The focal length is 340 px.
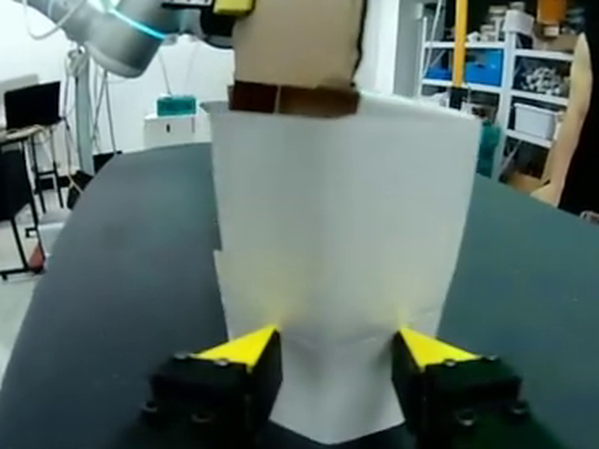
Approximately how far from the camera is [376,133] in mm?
74

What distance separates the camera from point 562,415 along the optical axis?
0.121m

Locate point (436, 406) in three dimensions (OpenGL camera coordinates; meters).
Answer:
(0.033, -0.047, -0.072)

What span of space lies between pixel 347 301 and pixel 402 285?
0.74 inches

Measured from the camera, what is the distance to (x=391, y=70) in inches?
128.21

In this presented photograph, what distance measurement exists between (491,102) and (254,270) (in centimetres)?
320.4

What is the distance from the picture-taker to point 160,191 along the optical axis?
43.9 centimetres

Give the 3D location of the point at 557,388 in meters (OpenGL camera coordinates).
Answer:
(0.149, -0.103, -0.140)

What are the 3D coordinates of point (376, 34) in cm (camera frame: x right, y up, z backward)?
(82.9, 210.7, -326.8)

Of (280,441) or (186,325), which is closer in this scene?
(280,441)

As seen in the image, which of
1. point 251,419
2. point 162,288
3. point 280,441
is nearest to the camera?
point 251,419

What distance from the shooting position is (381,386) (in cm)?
12.0

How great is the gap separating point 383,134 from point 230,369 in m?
0.073

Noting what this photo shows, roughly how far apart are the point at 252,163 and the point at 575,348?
24.1 centimetres

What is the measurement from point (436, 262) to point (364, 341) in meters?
0.035

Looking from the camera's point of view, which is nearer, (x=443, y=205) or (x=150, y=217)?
(x=443, y=205)

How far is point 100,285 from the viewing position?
234 millimetres

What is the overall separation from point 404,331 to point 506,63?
3014mm

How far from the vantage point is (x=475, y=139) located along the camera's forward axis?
0.082m

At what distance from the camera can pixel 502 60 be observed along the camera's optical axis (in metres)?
2.252

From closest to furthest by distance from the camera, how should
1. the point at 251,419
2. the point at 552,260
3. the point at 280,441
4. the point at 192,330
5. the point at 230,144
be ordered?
the point at 251,419, the point at 230,144, the point at 280,441, the point at 192,330, the point at 552,260

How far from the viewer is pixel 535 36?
6.302 ft

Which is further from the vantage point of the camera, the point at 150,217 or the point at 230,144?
the point at 150,217
